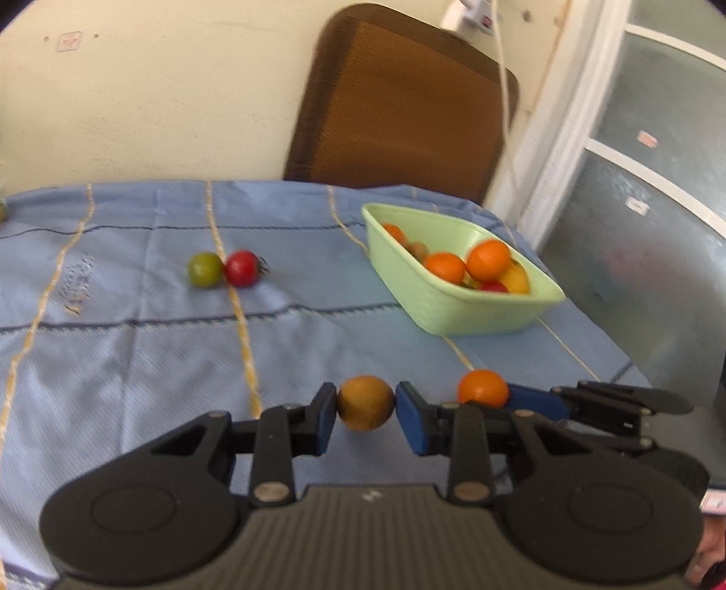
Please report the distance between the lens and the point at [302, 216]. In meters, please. approx. 0.400m
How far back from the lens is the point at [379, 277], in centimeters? approx. 32.3cm
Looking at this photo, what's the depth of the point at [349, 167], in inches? approx. 17.2in
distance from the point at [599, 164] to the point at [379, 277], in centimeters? approx. 46.3cm
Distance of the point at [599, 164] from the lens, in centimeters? approx. 44.6cm
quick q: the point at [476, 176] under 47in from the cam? yes
